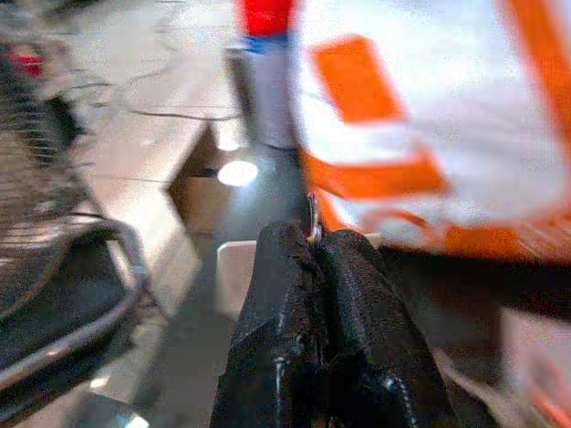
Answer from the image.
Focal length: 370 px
Compared with pixel (392, 321), is pixel (304, 45) farther from the camera? Format: JSON Answer: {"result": true}
Compared with pixel (441, 57), is pixel (322, 60) farther from the camera? Format: JSON Answer: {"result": true}
Compared with pixel (482, 18), is pixel (331, 20) farther from the camera? Format: JSON Answer: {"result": true}
Please report the distance between the lens and pixel (404, 146). In mm, please. Format: JSON Answer: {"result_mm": 228}
Pixel (392, 321) to pixel (404, 146), how far (mm)? Format: JSON Answer: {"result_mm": 185}
Between pixel (441, 57) and pixel (322, 60), how far is it (mm)? Format: JSON Answer: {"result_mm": 74}
